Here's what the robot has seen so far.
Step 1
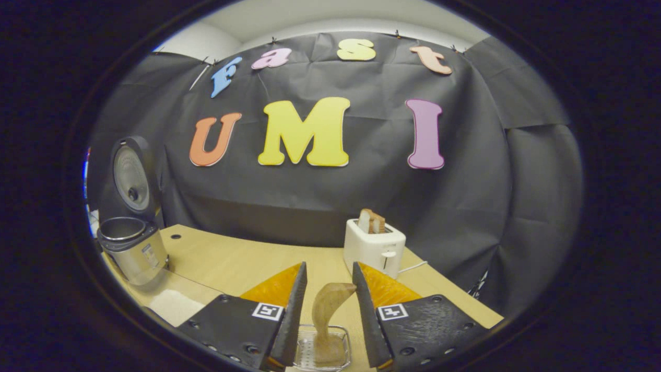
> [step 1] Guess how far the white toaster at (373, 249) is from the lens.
Its depth is about 35.9 centimeters.
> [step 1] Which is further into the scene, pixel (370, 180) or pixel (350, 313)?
Pixel (370, 180), I'd say.
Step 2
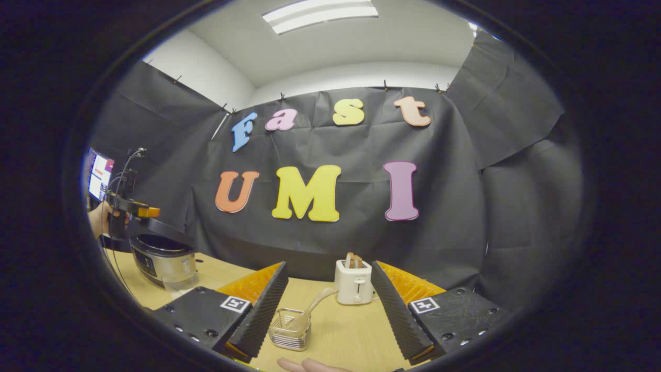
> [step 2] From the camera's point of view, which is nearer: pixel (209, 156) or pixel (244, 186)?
The closer one is pixel (244, 186).
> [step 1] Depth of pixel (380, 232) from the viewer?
Pixel (380, 232) sits about 43.8 centimeters away.
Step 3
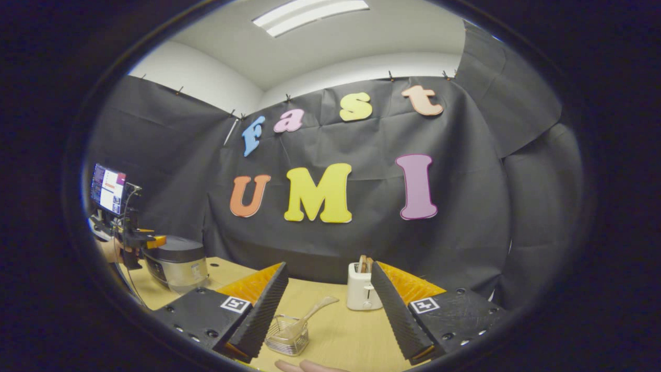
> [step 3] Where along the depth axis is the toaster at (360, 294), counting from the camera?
It's roughly 39.7 centimeters from the lens.
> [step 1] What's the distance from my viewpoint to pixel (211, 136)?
Somewhere near 69.8 centimeters.
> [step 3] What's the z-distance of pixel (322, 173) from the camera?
Roughly 84.2 centimeters from the viewpoint.
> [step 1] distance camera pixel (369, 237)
38.7 centimeters or so.
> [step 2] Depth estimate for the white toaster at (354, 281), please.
It's 44.1 centimeters away.
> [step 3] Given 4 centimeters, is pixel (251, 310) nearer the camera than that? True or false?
false
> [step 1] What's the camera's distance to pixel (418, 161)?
That's 55.5 centimeters.
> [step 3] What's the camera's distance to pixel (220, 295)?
Looks like 6.1 centimeters.
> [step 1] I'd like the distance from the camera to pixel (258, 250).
The camera is 55.2 centimeters from pixel (258, 250).
